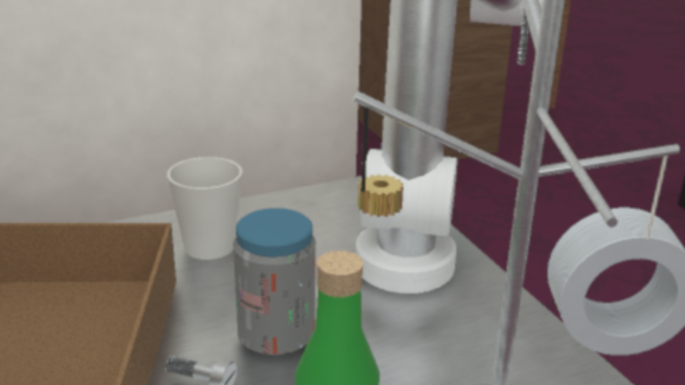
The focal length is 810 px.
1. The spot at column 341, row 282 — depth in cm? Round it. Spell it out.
fifty-two centimetres
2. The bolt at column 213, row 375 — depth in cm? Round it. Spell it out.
seventy-five centimetres
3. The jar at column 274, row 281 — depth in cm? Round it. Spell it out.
seventy-seven centimetres
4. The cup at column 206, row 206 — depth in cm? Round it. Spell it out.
ninety-three centimetres
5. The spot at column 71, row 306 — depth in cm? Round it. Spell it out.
eighty-eight centimetres
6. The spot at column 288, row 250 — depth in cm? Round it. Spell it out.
seventy-six centimetres
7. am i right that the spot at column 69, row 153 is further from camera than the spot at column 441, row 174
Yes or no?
yes
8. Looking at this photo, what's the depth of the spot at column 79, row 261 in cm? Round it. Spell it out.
ninety-one centimetres
